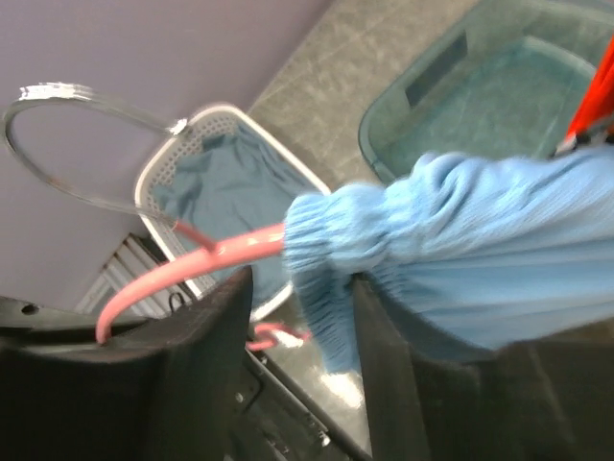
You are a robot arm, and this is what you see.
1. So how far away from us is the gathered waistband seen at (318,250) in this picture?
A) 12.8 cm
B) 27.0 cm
A)
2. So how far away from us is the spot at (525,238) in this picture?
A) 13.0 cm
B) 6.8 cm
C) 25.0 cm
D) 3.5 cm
A)
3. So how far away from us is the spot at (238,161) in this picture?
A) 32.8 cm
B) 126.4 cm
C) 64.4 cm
C)
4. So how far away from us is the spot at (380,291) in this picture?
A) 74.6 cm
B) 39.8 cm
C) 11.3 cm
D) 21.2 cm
C)
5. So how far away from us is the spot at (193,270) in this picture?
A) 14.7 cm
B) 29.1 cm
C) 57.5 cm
A)
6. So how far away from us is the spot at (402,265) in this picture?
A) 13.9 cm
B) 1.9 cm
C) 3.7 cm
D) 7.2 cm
A)
